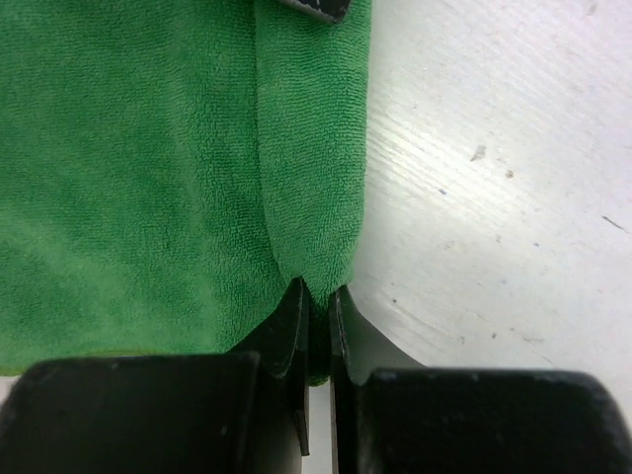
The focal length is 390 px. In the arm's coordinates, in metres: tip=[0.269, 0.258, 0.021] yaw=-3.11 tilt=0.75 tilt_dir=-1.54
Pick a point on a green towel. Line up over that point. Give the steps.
Green towel: at (183, 135)
Where the gripper would land: (320, 284)
Error right in the image ≈ -0.049 m
Error up in the image ≈ 0.058 m
Image right, in the arm's axes = (cos(yaw), sin(yaw)) = (cos(-3.11), sin(-3.11)) = (-1.000, -0.032)
Image up, in the arm's axes = (-sin(yaw), cos(yaw)) = (0.032, -1.000)
Move = error right × image right + error up × image up = -0.049 × (-1.000, -0.032) + 0.058 × (0.032, -1.000) = (0.051, -0.056) m
Target = tip + move = (0.269, 0.258) + (0.051, -0.056) = (0.320, 0.202) m
Distance to move = √(0.051² + (-0.056)²) = 0.076 m
Lined up already (within 0.02 m)? 0.076 ≥ 0.02, so no
